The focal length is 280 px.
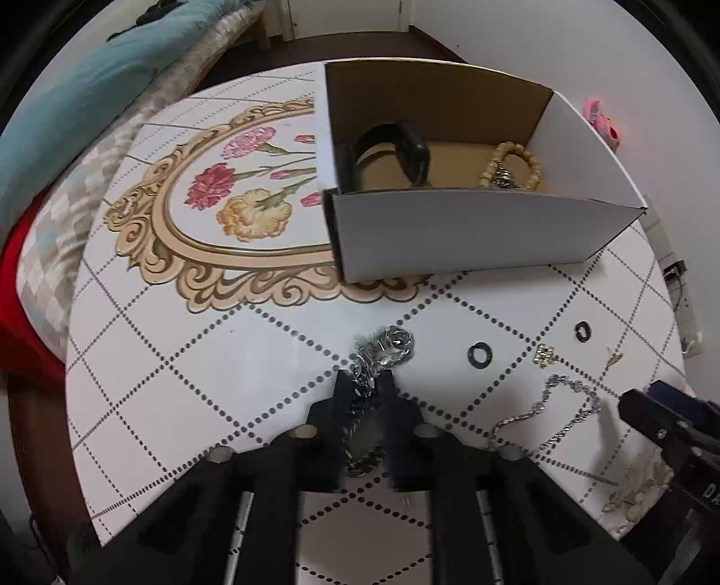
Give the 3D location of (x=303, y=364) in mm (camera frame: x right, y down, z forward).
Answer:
(-29, 29, 133)

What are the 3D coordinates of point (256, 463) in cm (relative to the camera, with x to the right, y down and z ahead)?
(-2.8, 4.2, 6.1)

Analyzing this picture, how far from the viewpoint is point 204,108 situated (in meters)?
0.218

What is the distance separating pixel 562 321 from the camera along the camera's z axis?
0.139m

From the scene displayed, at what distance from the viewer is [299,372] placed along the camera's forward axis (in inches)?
5.17

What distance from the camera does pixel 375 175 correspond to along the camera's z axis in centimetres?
16.9

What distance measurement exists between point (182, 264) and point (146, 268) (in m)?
0.036

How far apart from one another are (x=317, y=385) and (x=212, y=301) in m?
0.078

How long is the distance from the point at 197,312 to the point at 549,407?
0.691ft

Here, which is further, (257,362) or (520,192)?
(257,362)

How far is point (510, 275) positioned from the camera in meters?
0.149

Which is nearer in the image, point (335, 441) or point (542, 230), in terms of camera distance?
point (335, 441)

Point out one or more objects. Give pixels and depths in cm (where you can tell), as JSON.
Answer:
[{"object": "open white cardboard box", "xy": [473, 225], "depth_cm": 10.3}, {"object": "black band", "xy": [405, 151]}, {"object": "teal blanket", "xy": [90, 99]}, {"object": "thick silver chain", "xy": [383, 349]}, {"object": "beaded bracelet", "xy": [513, 167]}]

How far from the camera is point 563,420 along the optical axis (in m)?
0.120

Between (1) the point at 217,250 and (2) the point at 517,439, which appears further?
(1) the point at 217,250

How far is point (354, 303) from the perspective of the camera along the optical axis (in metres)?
0.143

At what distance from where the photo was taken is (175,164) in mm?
186

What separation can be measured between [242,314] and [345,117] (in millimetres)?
144
